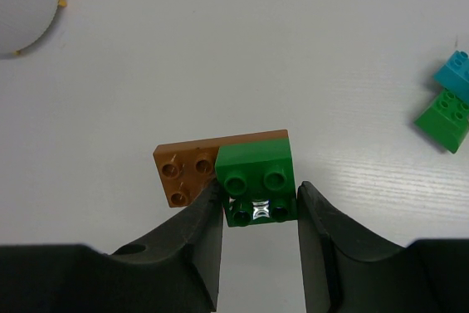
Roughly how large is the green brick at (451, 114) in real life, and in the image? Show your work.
Real size ~ 4.1 cm
Opposite edges: (433, 138), (462, 101)
Size in pixels = sqrt((462 - 433)**2 + (138 - 101)**2) = 47 px
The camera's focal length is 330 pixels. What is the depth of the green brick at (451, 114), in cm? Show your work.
Distance = focal length * real size / size in pixels = 330 * 4.1 / 47 = 28.8 cm
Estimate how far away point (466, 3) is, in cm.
33.6
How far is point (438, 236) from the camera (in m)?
0.311
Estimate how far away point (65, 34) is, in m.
0.412
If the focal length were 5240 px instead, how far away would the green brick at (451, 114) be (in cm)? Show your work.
Distance = focal length * real size / size in pixels = 5240 * 4.1 / 47 = 457.1 cm
